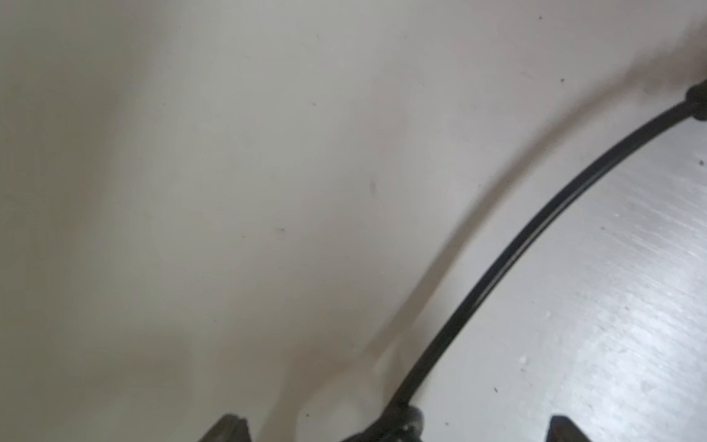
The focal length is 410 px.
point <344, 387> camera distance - 13.7 centimetres
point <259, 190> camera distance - 13.8 centimetres
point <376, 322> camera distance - 13.5 centimetres
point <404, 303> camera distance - 13.3 centimetres
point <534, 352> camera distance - 12.9 centimetres
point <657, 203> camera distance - 12.3 centimetres
